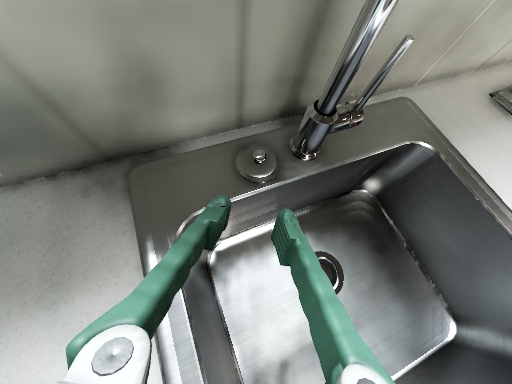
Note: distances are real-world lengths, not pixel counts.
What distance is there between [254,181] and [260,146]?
6.1 cm

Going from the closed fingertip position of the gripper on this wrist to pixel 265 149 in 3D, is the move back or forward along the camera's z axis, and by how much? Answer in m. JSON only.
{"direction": "forward", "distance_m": 0.133}

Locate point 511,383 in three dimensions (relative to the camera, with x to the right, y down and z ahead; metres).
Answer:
(0.357, 0.268, 0.277)

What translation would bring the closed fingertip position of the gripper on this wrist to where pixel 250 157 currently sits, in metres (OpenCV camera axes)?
(-0.005, -0.076, 0.123)

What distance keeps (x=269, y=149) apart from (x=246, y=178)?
6.3 cm

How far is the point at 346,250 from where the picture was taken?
439mm

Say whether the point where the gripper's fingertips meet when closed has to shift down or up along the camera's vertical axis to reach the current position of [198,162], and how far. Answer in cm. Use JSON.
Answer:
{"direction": "up", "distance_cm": 6.8}

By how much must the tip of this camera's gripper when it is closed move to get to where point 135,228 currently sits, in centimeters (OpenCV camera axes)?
(-14.8, 2.2, 7.4)

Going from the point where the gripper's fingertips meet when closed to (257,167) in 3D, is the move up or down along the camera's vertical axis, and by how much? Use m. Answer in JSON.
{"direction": "up", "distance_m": 0.060}

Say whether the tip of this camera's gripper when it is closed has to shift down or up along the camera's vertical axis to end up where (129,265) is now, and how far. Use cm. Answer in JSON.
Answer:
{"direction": "down", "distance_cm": 6.3}

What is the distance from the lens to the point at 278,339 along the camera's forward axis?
1.187 feet

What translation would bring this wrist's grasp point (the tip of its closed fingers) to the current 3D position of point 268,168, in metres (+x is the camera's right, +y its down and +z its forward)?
(0.022, -0.059, 0.119)

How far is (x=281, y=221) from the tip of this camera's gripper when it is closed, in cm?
2.8

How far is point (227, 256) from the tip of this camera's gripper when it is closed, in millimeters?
265

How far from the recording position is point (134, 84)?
206mm

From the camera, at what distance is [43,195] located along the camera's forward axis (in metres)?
0.257

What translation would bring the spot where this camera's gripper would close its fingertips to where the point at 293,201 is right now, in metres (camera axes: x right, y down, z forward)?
(0.078, -0.005, 0.217)

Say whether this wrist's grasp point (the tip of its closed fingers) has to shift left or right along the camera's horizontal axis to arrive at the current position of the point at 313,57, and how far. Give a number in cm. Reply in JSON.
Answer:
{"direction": "right", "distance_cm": 7.9}

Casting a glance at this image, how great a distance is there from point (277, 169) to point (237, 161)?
61mm

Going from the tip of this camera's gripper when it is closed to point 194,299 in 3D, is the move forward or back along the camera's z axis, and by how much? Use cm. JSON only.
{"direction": "forward", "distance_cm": 7.8}
